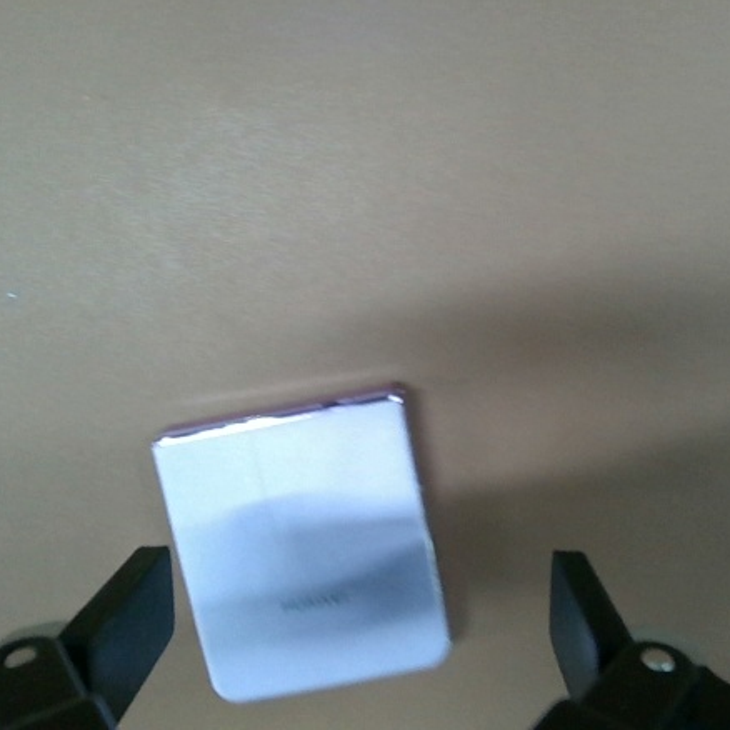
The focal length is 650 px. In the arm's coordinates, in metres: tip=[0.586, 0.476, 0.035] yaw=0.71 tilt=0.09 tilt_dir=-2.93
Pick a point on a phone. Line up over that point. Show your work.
Phone: at (297, 509)
Where the gripper would land: (378, 532)
Offset right in the image ≈ -0.024 m
Offset up in the image ≈ 0.007 m
Image right, in the arm's axes = (cos(yaw), sin(yaw)) = (cos(0.71), sin(0.71)) = (0.758, 0.652)
Image up, in the arm's axes = (-sin(yaw), cos(yaw)) = (-0.652, 0.758)
Move = offset right × image right + offset up × image up = -0.024 × (0.758, 0.652) + 0.007 × (-0.652, 0.758) = (-0.023, -0.010) m
Target = tip + move = (0.586, 0.476) + (-0.023, -0.010) = (0.563, 0.466) m
Distance to move = √((-0.023)² + (-0.010)²) = 0.025 m
Lined up before moving (within 0.02 m)? 0.025 ≥ 0.02, so no
